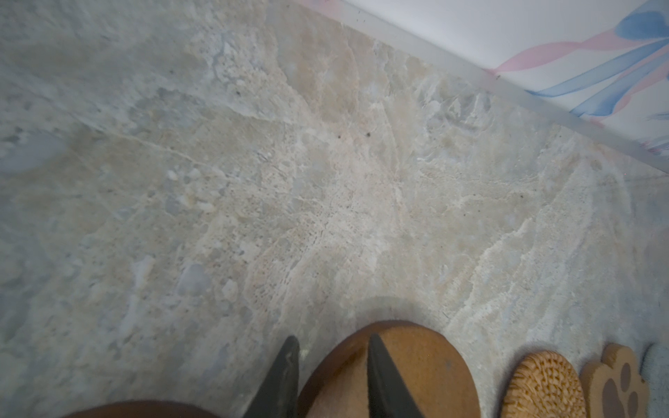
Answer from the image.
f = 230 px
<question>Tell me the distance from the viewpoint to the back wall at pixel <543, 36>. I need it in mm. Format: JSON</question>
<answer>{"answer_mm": 171}</answer>
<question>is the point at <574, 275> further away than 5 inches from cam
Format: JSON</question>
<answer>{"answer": true}</answer>
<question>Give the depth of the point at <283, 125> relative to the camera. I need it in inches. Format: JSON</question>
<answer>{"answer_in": 4.2}</answer>
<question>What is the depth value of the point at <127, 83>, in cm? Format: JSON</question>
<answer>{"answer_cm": 8.4}</answer>
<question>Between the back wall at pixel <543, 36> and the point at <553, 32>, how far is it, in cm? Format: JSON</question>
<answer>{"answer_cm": 0.6}</answer>
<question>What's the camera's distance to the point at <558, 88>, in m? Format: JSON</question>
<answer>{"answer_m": 0.224}</answer>
